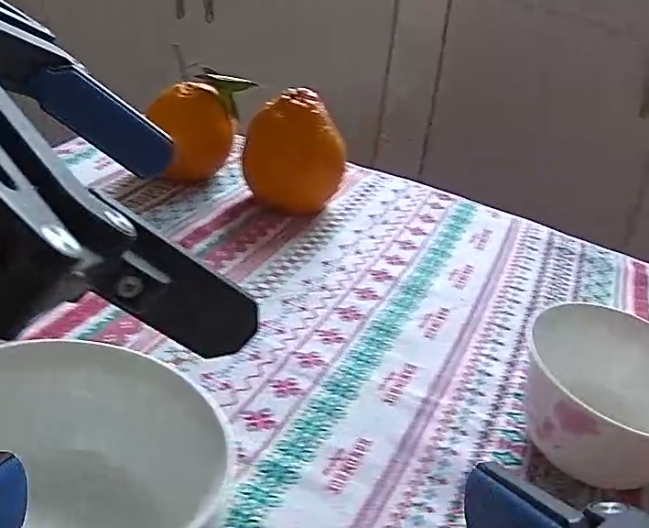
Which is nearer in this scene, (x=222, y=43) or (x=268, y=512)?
(x=268, y=512)

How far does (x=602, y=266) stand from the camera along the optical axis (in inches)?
20.64

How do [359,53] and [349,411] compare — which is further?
[359,53]

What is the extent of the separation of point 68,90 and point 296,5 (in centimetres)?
99.7

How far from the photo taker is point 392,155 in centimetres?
118.0

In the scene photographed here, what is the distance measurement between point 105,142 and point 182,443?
0.107 metres

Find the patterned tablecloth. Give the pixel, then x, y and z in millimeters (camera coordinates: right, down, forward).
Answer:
(363, 336), at (23, 42, 394)

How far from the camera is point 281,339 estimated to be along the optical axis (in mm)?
379

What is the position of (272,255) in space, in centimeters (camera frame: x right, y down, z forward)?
(-3.5, -0.6, 46.2)

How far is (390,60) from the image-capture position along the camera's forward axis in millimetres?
1109

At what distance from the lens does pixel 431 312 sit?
428 millimetres

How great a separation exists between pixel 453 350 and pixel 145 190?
0.910 feet

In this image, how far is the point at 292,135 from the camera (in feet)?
1.598

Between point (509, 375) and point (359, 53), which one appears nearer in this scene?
point (509, 375)

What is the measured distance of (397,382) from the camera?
35.8 centimetres

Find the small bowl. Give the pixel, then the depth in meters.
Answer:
(621, 392), 0.345 meters

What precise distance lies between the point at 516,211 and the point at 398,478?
91.2 cm

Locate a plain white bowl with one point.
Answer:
(62, 456)

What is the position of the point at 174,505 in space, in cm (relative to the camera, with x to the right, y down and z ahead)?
(-5.3, 8.6, 23.0)

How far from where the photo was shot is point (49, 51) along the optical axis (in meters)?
0.193
